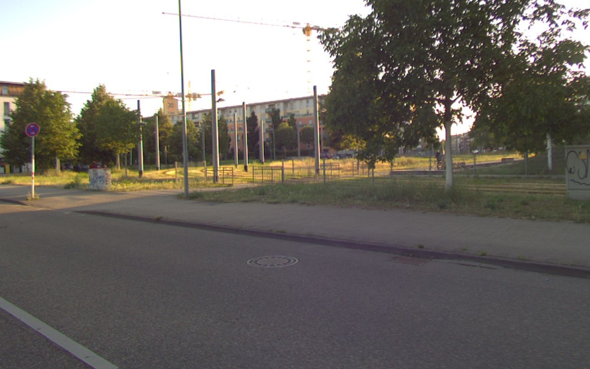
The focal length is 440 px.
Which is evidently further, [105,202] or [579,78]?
[105,202]

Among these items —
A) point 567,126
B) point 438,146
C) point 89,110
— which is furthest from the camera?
point 89,110

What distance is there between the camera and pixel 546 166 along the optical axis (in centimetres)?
2435

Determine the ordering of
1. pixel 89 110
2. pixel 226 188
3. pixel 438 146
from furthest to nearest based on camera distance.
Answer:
pixel 89 110 > pixel 226 188 > pixel 438 146

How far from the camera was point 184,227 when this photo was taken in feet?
35.0

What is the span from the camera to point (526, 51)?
12.4 meters

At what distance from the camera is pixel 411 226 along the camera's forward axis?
8.94m

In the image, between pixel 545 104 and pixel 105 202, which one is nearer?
pixel 545 104

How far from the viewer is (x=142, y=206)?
14.9 meters

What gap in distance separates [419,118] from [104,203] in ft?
38.8

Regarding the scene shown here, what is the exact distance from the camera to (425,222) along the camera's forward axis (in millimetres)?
9249

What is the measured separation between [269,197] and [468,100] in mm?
7475

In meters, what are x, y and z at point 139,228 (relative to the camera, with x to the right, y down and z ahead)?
(-3.71, 1.01, 10.82)

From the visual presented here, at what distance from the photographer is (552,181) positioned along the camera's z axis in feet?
67.0

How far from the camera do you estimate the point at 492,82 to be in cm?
1120

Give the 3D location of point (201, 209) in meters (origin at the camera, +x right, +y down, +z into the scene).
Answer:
(-2.74, 0.71, 13.20)

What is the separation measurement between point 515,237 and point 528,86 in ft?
18.3

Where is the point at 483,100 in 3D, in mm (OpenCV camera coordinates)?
(5187, -2237, 11932)

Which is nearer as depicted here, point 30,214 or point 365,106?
point 365,106

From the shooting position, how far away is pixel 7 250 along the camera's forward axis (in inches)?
323

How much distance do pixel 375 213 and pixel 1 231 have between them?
28.9 ft

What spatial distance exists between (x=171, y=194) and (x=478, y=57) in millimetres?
13167

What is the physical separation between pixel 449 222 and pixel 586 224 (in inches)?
96.3
